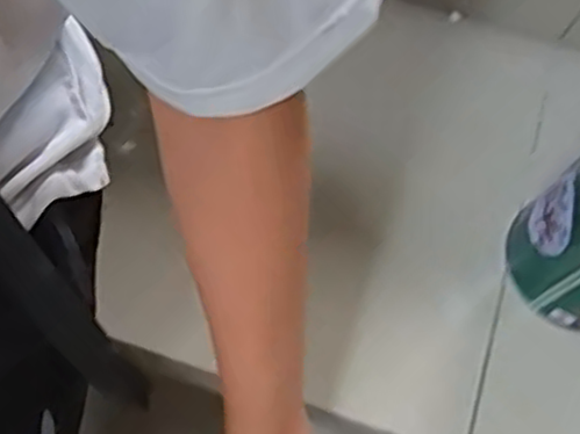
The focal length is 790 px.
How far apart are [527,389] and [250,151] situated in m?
0.298

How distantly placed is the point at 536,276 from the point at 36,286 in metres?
0.320

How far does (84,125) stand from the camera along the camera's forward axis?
0.412 meters

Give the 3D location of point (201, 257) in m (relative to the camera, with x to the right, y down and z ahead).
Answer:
(-0.044, 0.020, 0.385)

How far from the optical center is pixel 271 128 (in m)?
0.328

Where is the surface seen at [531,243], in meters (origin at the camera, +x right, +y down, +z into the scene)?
(0.150, 0.017, 0.519)

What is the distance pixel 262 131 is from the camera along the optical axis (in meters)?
0.325

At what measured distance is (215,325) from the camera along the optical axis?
15.93 inches

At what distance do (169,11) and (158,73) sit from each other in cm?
4.5

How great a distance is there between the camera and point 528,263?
1.760 feet

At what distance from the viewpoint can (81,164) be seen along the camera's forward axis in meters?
0.419

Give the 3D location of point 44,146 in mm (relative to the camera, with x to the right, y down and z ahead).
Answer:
(-129, -37, 403)

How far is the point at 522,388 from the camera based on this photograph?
53.0 cm

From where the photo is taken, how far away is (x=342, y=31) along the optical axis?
1.006 feet

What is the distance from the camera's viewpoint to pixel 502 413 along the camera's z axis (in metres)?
0.522
